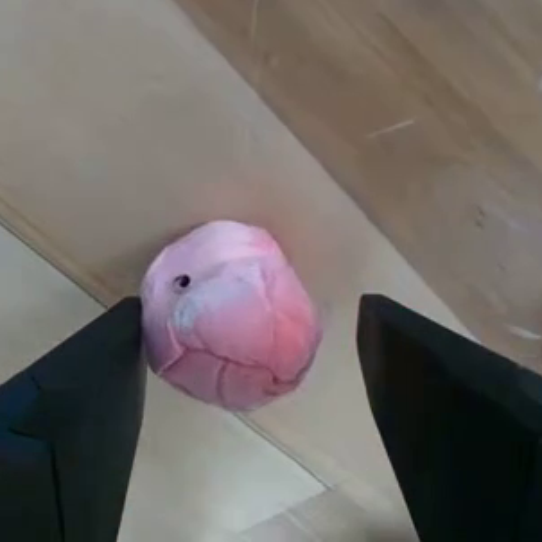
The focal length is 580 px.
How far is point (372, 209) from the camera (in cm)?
10.6
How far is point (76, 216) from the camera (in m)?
0.11
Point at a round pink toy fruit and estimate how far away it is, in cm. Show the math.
Position in the image: (232, 336)
Endpoints: (180, 240), (266, 401)
Size in the image = √((266 - 180)² + (401 - 240)²) = 183 px
Real size ≈ 3.1 cm
Depth = focal length × real size / size in the image = 580 × 3.1 / 183 = 9.8 cm
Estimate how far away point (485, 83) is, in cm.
9.3
